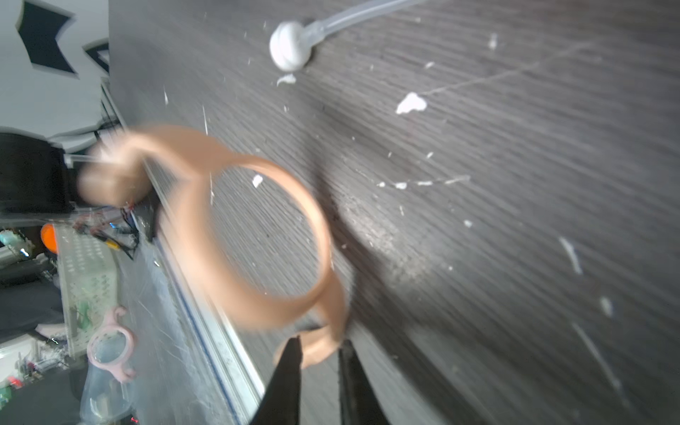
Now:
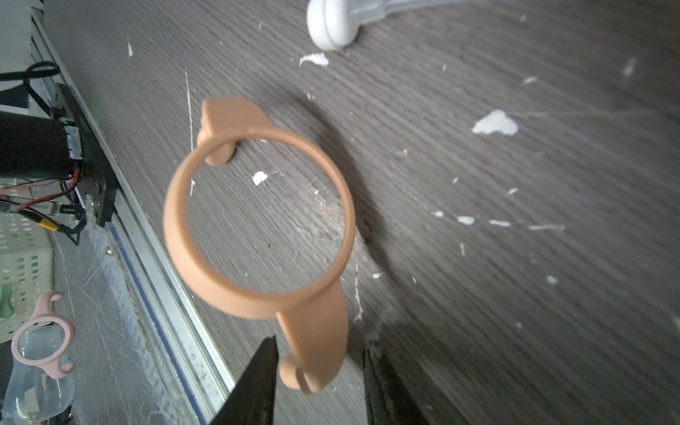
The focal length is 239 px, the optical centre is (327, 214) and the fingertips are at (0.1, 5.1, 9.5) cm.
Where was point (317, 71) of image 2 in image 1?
[289, 88]
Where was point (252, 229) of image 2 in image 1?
[255, 224]
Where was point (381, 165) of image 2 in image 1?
[338, 153]
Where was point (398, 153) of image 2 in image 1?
[349, 141]
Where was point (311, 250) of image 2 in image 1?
[297, 233]
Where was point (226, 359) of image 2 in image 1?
[245, 344]
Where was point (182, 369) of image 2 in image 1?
[212, 357]
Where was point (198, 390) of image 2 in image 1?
[224, 375]
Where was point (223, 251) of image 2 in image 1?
[236, 248]
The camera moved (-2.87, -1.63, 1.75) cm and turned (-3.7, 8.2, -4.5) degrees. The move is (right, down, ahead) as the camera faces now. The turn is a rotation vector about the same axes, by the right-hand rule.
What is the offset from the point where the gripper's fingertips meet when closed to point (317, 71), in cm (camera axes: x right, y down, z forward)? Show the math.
In image 1: (289, 88)
Lens distortion: small
With the camera's turn undone = (289, 88) rotated by (3.7, -8.2, 4.5) degrees = (262, 59)
Parallax in x = 262 - 317 = -55 px
Pixels from centre = 262 - 327 = -65 px
Depth = (focal length * move right - pixels from centre * move ahead) / parallax = (239 * (-2.87) - (-65) * 1.75) / (-55) = (-685.93 - (-113.75)) / (-55) = -572.18 / (-55) = 10.4 cm
Right of the camera: about -0.5 cm
Down from the camera: about -5.8 cm
From the fingertips = (right, down, depth) - fingertips = (-0.5, -5.8, 10.4) - (0.1, 5.1, 9.5) = (-0.6, -10.9, 0.9) cm
Between the fingers? no
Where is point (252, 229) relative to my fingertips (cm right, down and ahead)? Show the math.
In image 1: (255, 224)
Lens distortion: small
With the camera's turn undone = (255, 224) rotated by (3.7, -8.2, 4.5) degrees = (216, 201)
Parallax in x = 216 - 252 = -36 px
Pixels from centre = 216 - 327 = -111 px
Depth = (focal length * move right - pixels from centre * move ahead) / parallax = (239 * (-2.87) - (-111) * 1.75) / (-36) = (-685.93 - (-194.25)) / (-36) = -491.68 / (-36) = 13.7 cm
Right of the camera = (x - centre x) * depth / focal length = (252 - 327) * 13.7 / 239 = -4.3 cm
Down from the camera = (y - centre y) * depth / focal length = (229 - 214) * 13.7 / 239 = 0.9 cm
From the fingertips = (right, down, depth) - fingertips = (-4.3, 0.9, 13.7) - (0.1, 5.1, 9.5) = (-4.4, -4.2, 4.2) cm
Between the fingers? no
